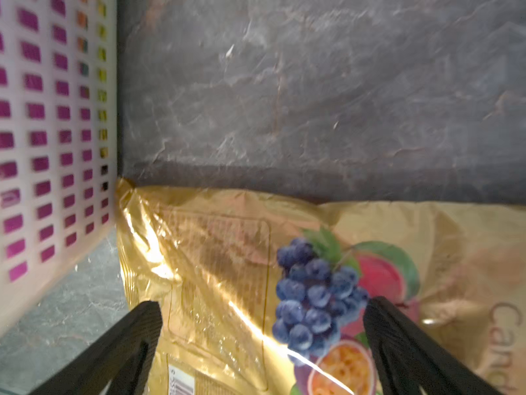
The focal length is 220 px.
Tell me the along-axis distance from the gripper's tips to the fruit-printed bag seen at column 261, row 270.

25 millimetres.

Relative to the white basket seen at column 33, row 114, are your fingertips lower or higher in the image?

The fingertips are lower in the image.

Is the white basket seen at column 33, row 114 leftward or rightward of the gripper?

Left.

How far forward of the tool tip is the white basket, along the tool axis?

35 millimetres.

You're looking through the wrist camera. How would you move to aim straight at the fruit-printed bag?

Left by 1 millimetre and up by 0 millimetres.

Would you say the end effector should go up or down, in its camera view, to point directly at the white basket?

Up.

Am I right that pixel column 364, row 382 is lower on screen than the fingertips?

Yes.

